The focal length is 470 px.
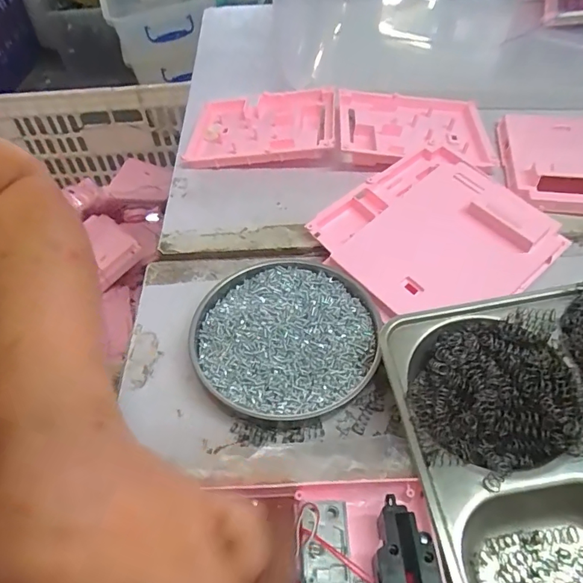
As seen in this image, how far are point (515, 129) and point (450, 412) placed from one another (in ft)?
1.215

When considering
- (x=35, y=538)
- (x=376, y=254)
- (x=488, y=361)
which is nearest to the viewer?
(x=35, y=538)

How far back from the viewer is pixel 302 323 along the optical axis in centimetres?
35.5

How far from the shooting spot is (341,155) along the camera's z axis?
484 millimetres

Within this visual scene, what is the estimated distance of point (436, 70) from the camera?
0.988 metres

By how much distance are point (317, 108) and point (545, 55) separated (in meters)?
0.403

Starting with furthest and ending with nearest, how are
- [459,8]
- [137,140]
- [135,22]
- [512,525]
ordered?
[135,22] → [137,140] → [459,8] → [512,525]

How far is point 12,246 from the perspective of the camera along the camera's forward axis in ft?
0.938

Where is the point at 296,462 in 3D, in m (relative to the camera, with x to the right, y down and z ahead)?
(0.003, 0.099, 0.273)

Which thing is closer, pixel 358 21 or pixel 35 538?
pixel 35 538

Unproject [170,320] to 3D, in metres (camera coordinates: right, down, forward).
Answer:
(-0.097, 0.023, 0.378)

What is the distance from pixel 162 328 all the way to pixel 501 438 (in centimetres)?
25.1

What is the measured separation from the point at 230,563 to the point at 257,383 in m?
0.145

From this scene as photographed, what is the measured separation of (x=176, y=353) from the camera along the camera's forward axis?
35.7 centimetres

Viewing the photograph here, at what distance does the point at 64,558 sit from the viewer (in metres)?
0.159

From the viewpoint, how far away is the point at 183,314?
0.381 meters

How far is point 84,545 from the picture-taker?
163mm

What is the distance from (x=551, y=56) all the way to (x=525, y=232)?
0.502 meters

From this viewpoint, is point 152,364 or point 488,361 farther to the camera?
point 152,364

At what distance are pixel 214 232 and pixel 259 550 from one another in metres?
0.295

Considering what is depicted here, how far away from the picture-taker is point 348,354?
0.335m

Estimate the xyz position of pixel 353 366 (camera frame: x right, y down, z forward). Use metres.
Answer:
(0.043, 0.053, 0.329)

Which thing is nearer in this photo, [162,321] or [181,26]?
[162,321]
